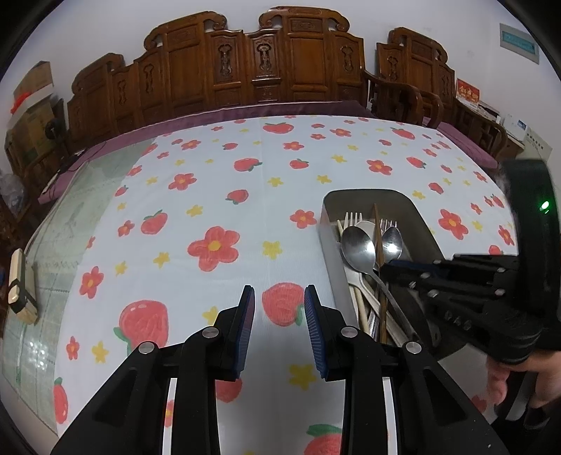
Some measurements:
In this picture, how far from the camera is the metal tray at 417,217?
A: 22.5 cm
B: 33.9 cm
A
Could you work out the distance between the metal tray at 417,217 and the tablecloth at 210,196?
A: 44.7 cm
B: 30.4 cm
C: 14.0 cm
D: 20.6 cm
B
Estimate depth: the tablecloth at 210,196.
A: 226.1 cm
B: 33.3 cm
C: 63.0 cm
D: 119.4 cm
B
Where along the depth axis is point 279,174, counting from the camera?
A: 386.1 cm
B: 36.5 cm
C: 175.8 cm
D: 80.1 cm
B
